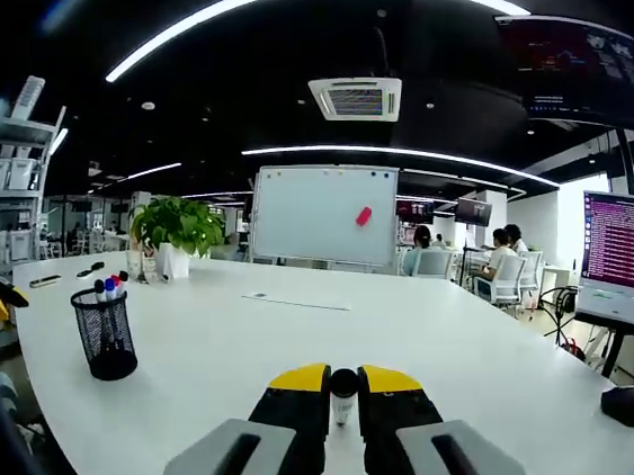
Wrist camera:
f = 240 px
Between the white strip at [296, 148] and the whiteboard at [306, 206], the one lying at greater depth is the white strip.
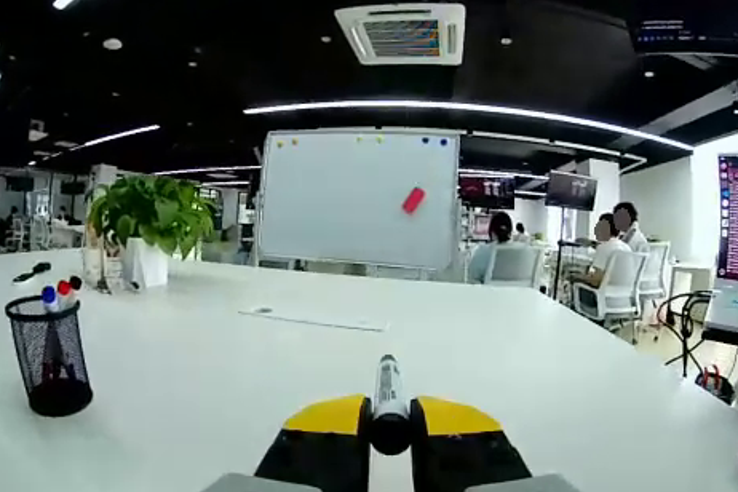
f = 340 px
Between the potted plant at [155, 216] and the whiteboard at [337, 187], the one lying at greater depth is the whiteboard.
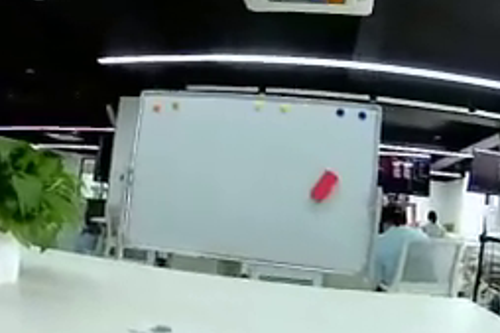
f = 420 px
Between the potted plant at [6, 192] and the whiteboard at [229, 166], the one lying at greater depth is the whiteboard.
